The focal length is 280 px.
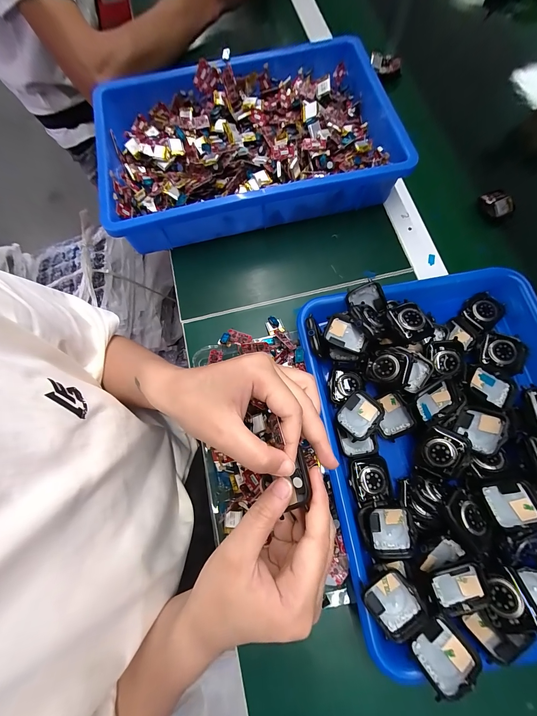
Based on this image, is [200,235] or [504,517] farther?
[200,235]

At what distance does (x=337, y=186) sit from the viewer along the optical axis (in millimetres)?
326

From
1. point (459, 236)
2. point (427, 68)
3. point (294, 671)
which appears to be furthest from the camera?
point (459, 236)

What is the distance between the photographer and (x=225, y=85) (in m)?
0.397

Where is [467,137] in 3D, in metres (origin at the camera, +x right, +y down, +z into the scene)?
(0.740, -0.814, 1.077)

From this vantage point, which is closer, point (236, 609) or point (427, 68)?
point (236, 609)

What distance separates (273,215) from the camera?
1.141 feet

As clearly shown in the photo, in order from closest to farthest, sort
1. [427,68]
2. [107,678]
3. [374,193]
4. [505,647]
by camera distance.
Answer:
[107,678]
[505,647]
[374,193]
[427,68]

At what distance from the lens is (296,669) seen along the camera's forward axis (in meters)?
0.233

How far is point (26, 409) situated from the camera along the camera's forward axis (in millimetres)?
177

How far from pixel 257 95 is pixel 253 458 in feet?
1.665

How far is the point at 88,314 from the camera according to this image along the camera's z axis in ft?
1.015

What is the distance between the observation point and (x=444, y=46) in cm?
80.1

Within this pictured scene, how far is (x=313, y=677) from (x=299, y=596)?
17.0cm

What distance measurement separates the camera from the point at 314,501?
0.170 m

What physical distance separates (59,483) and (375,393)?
26.8 cm

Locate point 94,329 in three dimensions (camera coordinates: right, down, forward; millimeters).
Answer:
(-193, -30, 304)

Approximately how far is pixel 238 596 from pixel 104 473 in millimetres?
136

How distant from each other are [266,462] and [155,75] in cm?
54.0

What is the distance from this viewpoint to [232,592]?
0.511 ft

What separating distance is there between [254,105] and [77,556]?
54.8 centimetres

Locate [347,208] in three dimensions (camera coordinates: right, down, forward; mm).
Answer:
(102, -192, 370)

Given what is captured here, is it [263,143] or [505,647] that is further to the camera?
[263,143]
